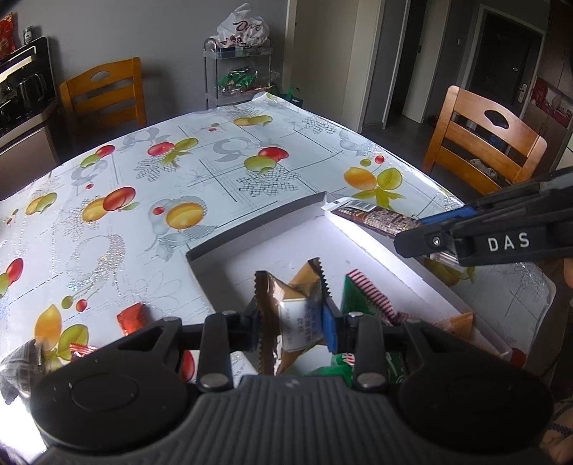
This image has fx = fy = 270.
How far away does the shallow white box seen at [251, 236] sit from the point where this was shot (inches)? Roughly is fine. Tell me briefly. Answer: From the viewpoint of this photo, the shallow white box seen at [251, 236] is 12in away.
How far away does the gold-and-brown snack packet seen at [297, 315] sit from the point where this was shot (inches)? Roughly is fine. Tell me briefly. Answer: From the viewpoint of this photo, the gold-and-brown snack packet seen at [297, 315] is 5in away.
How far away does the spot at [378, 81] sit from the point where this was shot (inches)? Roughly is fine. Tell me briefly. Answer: From the viewpoint of this photo, the spot at [378, 81] is 82in away.
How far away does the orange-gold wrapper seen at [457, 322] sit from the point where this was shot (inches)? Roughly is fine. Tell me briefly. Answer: From the viewpoint of this photo, the orange-gold wrapper seen at [457, 322] is 8in away.
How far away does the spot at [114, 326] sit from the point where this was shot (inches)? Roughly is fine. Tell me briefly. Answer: From the viewpoint of this photo, the spot at [114, 326] is 9in away.
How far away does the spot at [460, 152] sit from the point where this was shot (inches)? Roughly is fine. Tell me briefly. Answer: From the viewpoint of this photo, the spot at [460, 152] is 33in away.
